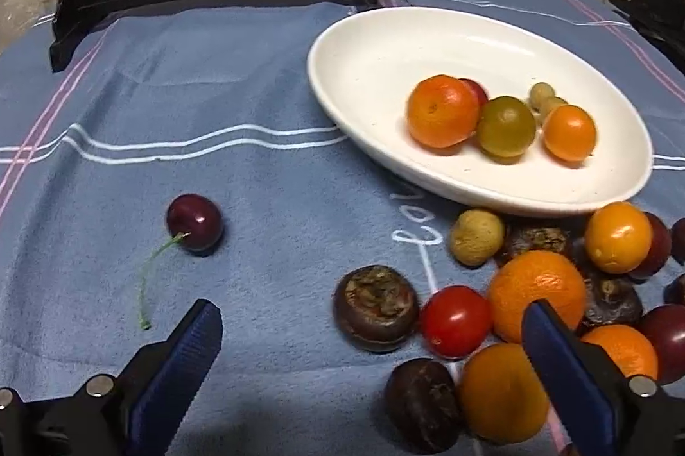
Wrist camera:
Would turning the camera right reduce the error in centring the red tomato located at <456, 321>?
Answer: yes
The arm nudges the red tomato located at <456, 321> directly toward the dark cherry located at <191, 214>. In which image direction does the red tomato located at <456, 321> move, right or left?
Answer: left
Knock the dark cherry located at <191, 214> into the yellow-green fruit located at <477, 235>: which way does the yellow-green fruit located at <477, 235> go on camera, left or right?
Answer: right
Where, right or left, would the yellow-green fruit located at <477, 235> be in a left-right mirrored copy of the picture?
Answer: left
